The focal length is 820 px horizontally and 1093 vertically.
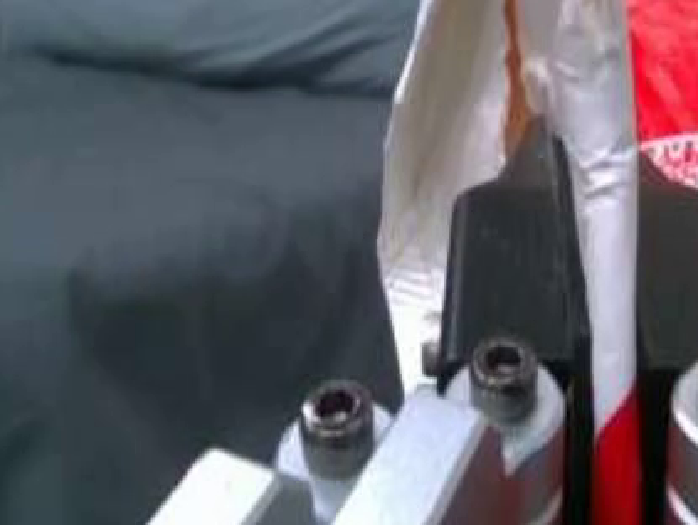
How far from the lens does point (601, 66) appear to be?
11.4 cm

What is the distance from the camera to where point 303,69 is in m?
1.039

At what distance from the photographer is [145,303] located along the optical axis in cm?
63.4

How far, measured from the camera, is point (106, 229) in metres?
0.649

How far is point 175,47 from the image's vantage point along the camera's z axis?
1.072m

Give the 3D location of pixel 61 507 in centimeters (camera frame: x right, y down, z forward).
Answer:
(-18.3, 11.9, 59.2)

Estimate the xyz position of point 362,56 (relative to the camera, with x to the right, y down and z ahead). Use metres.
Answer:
(0.019, -0.193, 1.027)

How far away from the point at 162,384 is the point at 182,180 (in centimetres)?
15.3

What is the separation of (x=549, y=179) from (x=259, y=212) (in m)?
0.597

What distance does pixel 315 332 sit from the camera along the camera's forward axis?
0.737 metres

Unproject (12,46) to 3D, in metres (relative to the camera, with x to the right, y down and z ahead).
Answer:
(-0.455, -0.227, 1.215)

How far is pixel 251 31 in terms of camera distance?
3.434 feet

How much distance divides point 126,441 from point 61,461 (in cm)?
4.8

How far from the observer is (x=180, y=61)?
1074mm

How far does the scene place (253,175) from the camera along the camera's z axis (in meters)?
0.754
